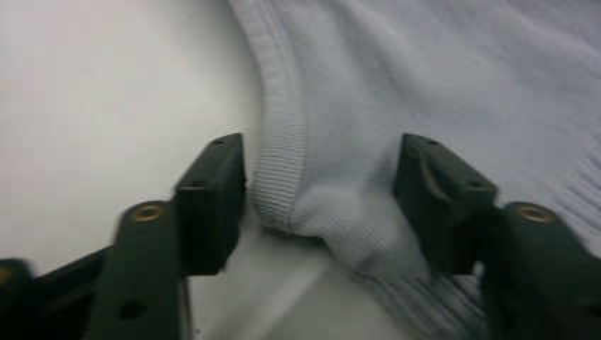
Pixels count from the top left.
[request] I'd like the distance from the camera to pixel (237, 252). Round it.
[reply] 4 inches
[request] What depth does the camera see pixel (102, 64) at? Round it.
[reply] 5 inches
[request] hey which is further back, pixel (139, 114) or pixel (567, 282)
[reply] pixel (139, 114)
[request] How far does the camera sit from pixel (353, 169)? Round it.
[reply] 4 inches
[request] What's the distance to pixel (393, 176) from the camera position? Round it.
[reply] 4 inches
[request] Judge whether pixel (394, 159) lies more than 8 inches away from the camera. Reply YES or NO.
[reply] NO
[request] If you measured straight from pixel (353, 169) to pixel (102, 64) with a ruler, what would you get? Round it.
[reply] 5 inches
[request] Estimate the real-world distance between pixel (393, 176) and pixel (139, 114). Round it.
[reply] 4 inches
